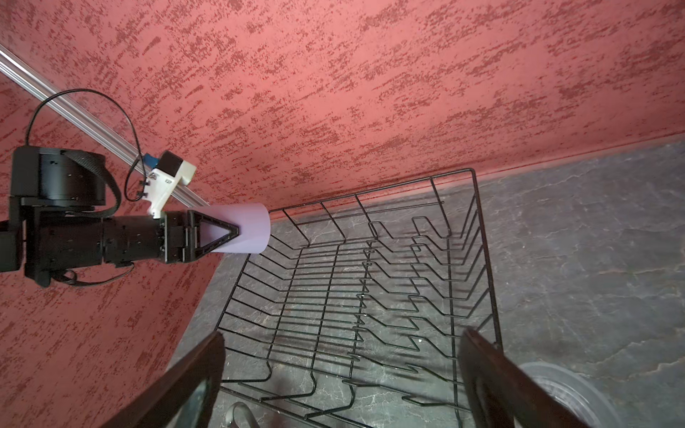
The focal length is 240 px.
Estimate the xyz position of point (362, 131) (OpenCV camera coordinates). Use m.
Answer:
(0.048, -0.142, 0.477)

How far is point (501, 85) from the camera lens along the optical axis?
364 mm

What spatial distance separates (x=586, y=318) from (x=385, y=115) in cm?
38.6

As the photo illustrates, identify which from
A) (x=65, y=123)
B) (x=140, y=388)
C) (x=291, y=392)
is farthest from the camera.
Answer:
(x=140, y=388)

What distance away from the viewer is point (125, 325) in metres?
0.628

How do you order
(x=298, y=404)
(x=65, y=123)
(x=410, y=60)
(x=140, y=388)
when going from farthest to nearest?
(x=140, y=388), (x=65, y=123), (x=298, y=404), (x=410, y=60)

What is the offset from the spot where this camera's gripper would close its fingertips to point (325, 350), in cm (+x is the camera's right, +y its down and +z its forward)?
(-2.3, 19.2, 34.3)

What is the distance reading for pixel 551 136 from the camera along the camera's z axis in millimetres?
410

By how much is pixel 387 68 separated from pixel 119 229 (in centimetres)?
42.4

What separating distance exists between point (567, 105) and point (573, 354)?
1.080ft

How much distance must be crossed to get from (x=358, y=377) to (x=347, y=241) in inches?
9.99

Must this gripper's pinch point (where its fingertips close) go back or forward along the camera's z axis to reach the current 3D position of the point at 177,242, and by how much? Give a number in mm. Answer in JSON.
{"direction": "forward", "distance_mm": 226}

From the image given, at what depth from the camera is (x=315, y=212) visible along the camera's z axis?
0.693 meters

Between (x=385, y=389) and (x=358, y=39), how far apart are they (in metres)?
0.487

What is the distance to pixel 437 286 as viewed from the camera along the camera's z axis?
402mm

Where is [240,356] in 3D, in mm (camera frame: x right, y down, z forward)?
(-216, 306, 529)

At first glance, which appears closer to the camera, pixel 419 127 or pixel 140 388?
pixel 419 127

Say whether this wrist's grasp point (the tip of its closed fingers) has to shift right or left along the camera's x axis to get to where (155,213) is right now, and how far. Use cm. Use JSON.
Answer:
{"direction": "left", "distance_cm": 25.2}

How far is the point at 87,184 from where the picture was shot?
10.72 inches

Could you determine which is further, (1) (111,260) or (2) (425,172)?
(2) (425,172)

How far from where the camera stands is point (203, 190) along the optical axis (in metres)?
0.771

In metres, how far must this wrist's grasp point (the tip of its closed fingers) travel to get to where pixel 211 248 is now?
0.319

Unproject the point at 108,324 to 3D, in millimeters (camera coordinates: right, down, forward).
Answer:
(-576, 273, 600)

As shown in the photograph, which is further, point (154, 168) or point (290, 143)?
point (290, 143)

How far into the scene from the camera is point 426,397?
0.327 meters

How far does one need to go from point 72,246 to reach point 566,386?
567mm

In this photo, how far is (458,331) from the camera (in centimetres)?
35.1
